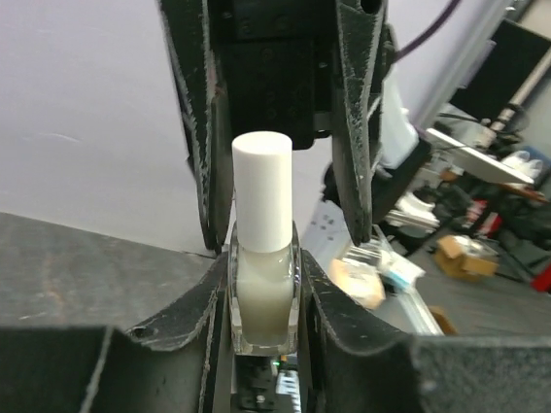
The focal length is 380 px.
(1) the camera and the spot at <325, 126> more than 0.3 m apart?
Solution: No
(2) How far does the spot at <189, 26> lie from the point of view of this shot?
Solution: The spot at <189, 26> sits about 13.3 cm away.
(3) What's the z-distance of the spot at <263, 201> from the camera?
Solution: Around 9.7 cm.
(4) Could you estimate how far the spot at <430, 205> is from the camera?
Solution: 149.8 cm, roughly.
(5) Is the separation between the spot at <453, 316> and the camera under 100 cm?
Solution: No
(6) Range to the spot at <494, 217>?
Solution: Roughly 366.6 cm from the viewpoint.
